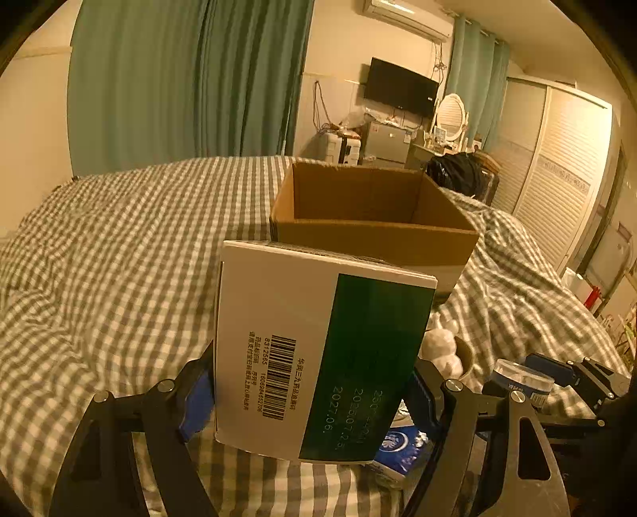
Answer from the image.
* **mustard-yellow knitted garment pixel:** Not visible
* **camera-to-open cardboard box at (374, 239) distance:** 0.21 meters
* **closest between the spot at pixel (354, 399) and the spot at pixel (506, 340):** The spot at pixel (354, 399)
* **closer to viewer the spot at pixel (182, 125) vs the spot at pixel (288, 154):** The spot at pixel (182, 125)
